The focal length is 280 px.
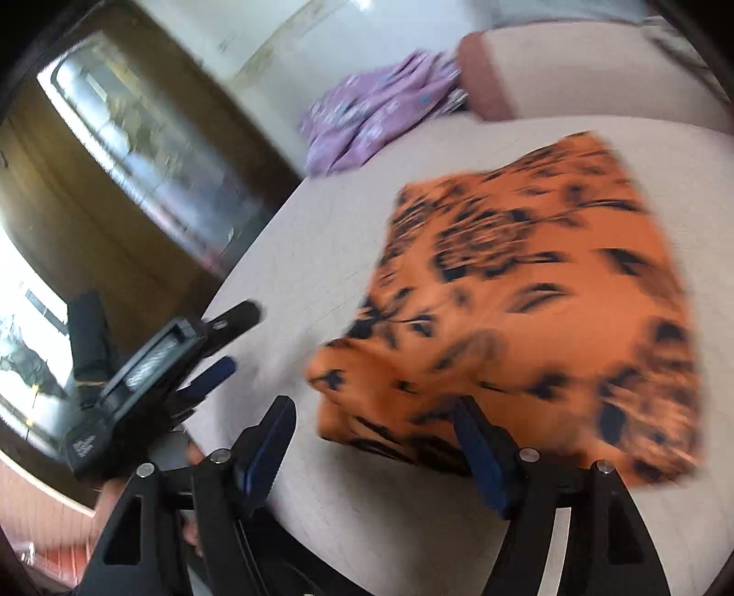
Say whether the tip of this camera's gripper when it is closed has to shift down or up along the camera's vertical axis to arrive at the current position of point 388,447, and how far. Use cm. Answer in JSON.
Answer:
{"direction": "down", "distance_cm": 3.5}

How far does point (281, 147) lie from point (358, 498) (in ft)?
3.73

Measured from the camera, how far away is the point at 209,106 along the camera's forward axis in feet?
2.19

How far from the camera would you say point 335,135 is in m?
0.54

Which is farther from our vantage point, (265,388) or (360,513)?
(265,388)

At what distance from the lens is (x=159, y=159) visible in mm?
615

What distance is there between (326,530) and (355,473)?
0.145 feet

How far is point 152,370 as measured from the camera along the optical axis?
0.14 meters

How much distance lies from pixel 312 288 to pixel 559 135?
397 mm

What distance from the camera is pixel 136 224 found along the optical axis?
0.62 metres

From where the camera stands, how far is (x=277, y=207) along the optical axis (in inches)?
37.61

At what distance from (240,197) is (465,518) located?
1.04 metres

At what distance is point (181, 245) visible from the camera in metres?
0.74

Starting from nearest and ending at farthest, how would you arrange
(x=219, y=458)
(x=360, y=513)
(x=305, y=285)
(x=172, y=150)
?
(x=219, y=458), (x=360, y=513), (x=305, y=285), (x=172, y=150)

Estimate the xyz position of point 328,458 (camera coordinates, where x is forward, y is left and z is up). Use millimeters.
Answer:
(176, 29, -93)

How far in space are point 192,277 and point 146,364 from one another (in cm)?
80.6

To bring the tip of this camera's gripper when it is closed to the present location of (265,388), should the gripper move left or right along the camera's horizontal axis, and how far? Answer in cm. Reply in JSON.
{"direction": "left", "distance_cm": 10.3}

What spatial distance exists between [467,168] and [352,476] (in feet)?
1.17

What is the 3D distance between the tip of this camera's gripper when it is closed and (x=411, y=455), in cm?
4.5

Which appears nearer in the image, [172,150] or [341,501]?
[341,501]

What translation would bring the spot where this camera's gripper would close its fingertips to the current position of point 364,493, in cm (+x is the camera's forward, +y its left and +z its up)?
(1.9, 0.6, -6.6)

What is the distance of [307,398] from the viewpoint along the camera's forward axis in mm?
219

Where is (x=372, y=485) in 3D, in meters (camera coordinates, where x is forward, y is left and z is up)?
(0.149, 0.000, -0.098)

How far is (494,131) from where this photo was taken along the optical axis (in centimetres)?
35.3

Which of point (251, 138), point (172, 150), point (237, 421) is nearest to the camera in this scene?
point (237, 421)

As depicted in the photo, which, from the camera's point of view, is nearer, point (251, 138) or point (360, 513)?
point (360, 513)

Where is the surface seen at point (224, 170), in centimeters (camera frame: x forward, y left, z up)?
(78.5, 51.0, 52.1)
